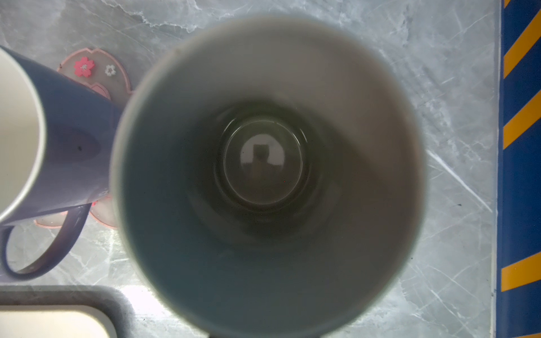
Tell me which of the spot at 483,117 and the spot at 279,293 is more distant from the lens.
the spot at 483,117
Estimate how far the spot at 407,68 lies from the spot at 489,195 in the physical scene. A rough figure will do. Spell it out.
one hundred forty-three millimetres
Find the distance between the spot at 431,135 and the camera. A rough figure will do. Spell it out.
one hundred eighty-five millimetres
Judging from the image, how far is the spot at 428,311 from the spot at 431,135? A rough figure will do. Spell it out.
one hundred sixty-one millimetres
